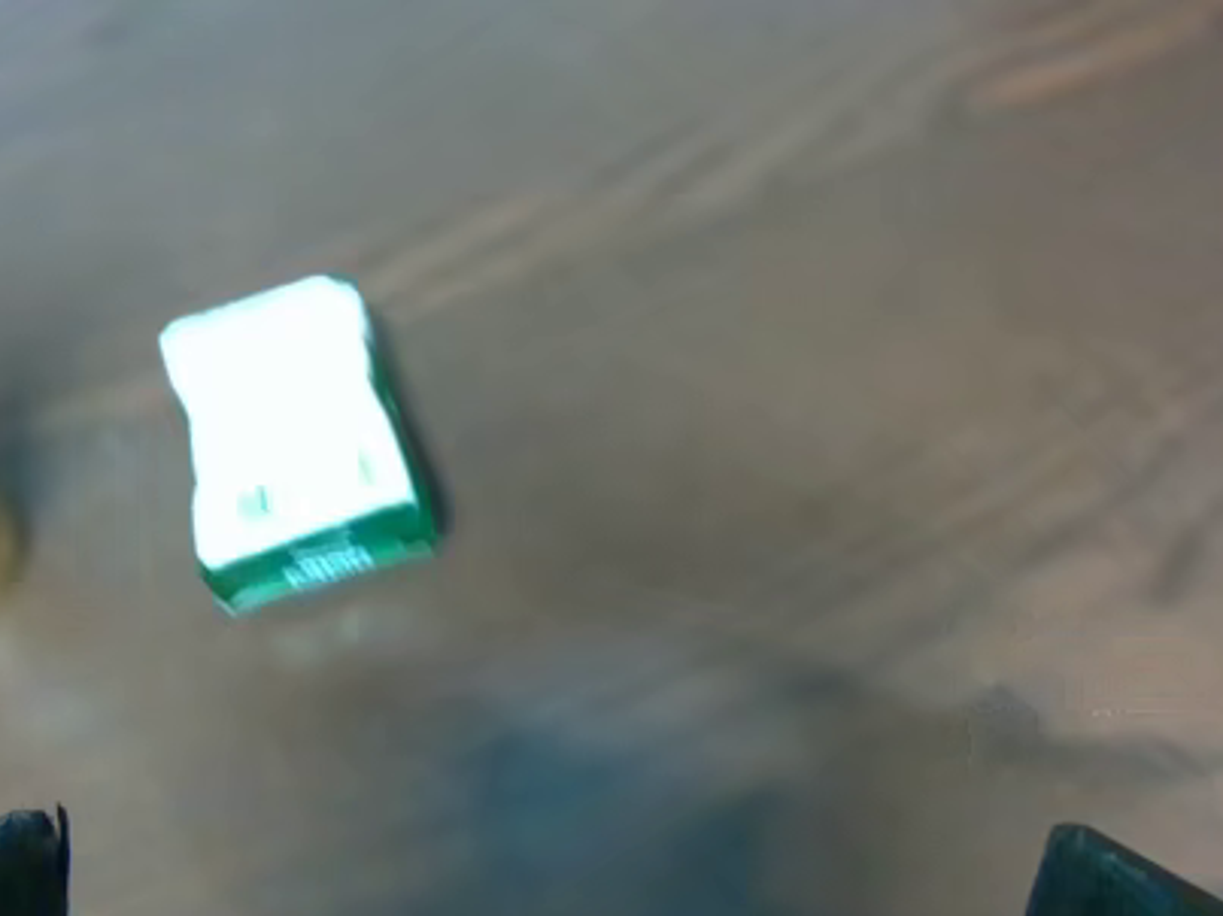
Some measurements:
The width of the green-white packet at <314, 486> is five centimetres.
